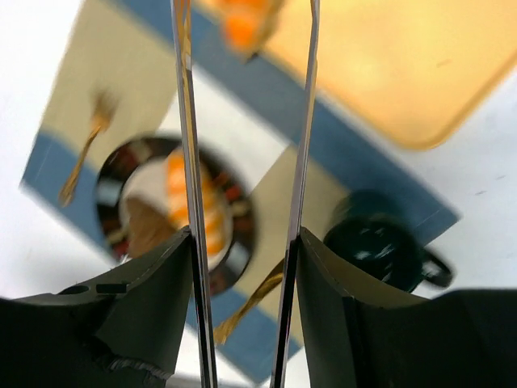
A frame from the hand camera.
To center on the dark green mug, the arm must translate right.
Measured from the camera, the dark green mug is 26.6 cm away.
